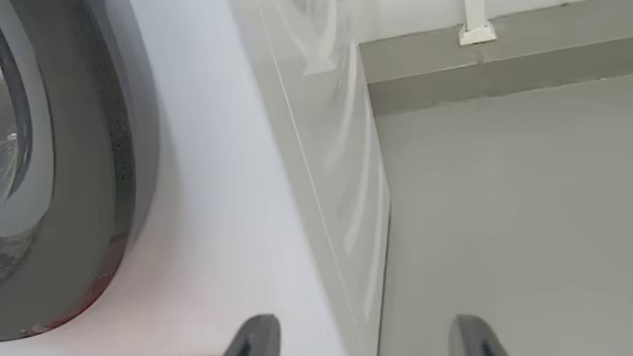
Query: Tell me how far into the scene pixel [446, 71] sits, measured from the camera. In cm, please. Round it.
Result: 113 centimeters
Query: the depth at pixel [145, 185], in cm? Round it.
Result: 42 centimeters
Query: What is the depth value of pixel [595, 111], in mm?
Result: 996 millimeters
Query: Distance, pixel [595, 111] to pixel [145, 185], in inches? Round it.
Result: 33 inches
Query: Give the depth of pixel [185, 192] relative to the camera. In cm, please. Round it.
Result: 45 centimeters
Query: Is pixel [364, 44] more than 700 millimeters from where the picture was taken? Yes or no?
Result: Yes
